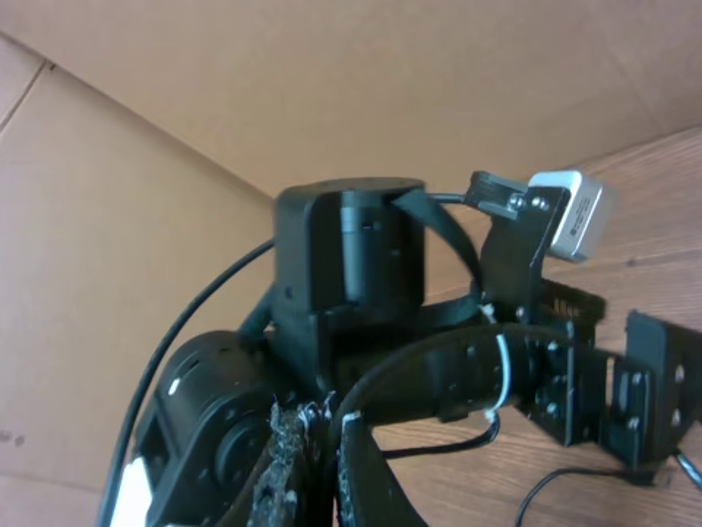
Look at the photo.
what is distance of the surface at 402,371 to the camera
About 0.225m.
How far is the surface at 515,122 from me, looking through this camera?
About 0.642m.
camera distance: the surface at 202,195 less than the surface at 189,88?
No.
What's farther from the viewpoint: the surface at 679,164 or the surface at 167,174?
The surface at 167,174.
What distance separates the surface at 171,321 from the camera?
About 0.922m.
I want to know how far the surface at 189,88 is from the surface at 679,164.
About 0.691m.
Length of the straight line joining the surface at 402,371 and the surface at 202,195?
About 0.868m.
